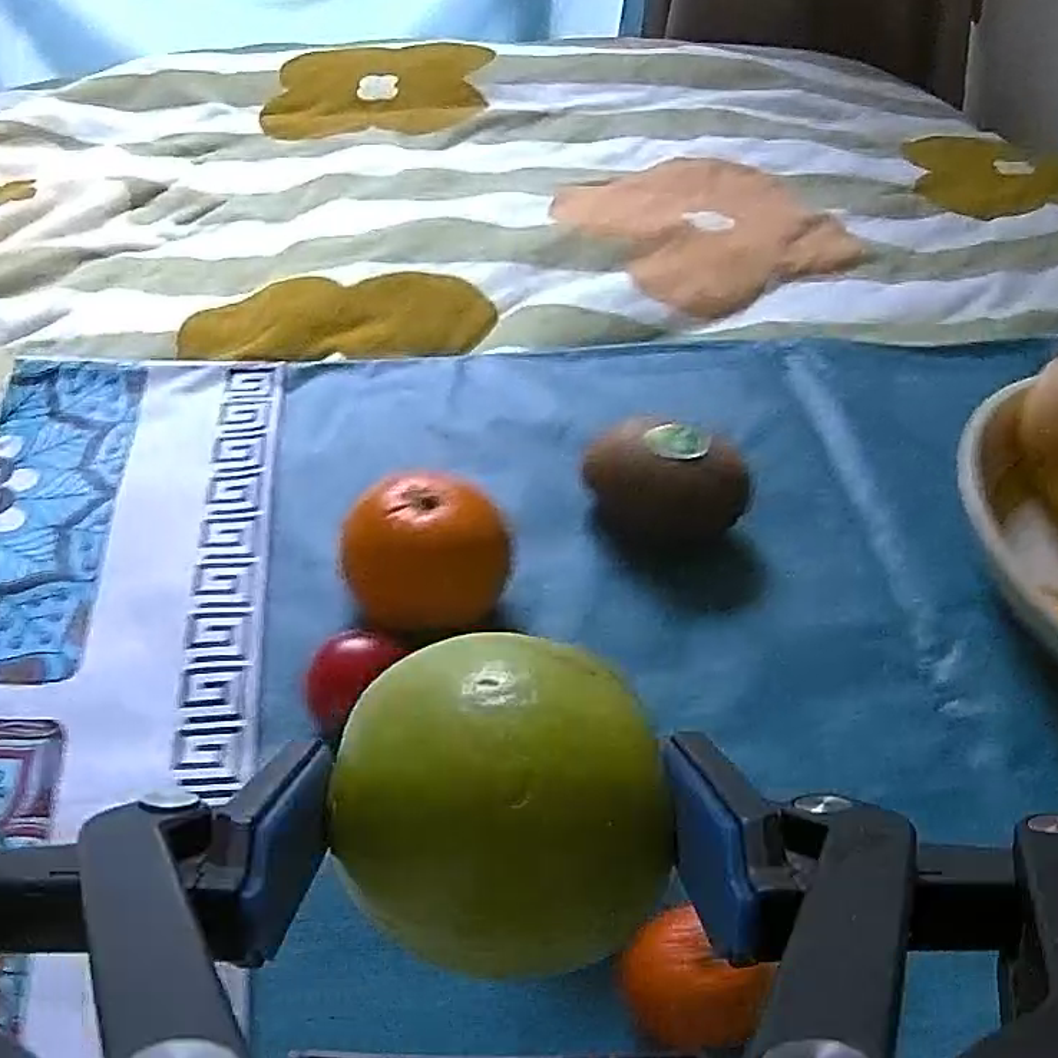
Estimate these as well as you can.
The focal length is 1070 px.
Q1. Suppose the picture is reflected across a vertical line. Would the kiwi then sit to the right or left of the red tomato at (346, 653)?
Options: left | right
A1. left

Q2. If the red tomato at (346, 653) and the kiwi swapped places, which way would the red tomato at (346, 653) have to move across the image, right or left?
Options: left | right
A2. right

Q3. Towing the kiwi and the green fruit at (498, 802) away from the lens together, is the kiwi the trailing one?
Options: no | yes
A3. no

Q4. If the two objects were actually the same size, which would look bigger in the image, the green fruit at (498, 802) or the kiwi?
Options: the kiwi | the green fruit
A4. the green fruit

